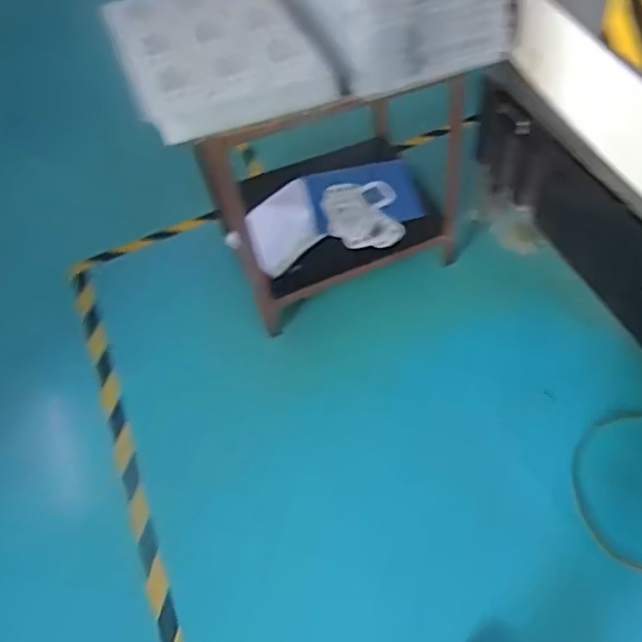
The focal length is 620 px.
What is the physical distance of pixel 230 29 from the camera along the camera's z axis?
3.869 ft

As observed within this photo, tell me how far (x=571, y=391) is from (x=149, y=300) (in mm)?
1094

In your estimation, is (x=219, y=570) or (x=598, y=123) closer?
(x=598, y=123)

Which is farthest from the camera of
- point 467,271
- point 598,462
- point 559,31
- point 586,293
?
point 467,271

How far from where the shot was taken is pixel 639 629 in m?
1.31

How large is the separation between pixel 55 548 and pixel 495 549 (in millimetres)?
1098

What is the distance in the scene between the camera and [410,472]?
1.59 m

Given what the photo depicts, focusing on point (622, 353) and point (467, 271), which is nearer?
point (622, 353)

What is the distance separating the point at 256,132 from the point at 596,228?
0.86 m

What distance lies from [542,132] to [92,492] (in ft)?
5.24

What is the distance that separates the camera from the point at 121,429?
1.58 meters

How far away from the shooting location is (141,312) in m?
1.69

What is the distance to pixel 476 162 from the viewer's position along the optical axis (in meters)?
1.75

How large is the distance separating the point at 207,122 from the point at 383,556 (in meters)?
1.05

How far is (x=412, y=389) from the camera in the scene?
164.5 cm

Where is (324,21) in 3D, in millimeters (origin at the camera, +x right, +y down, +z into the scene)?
(7, -556, 1104)

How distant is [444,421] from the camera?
160.5 centimetres

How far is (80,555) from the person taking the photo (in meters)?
1.82

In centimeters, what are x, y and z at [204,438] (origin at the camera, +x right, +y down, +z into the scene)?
(-26.4, 27.0, 158.9)

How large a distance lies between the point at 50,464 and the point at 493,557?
48.43 inches

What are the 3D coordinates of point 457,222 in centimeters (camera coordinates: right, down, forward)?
(39.6, -28.3, 172.5)

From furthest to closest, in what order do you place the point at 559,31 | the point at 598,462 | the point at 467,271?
1. the point at 467,271
2. the point at 598,462
3. the point at 559,31
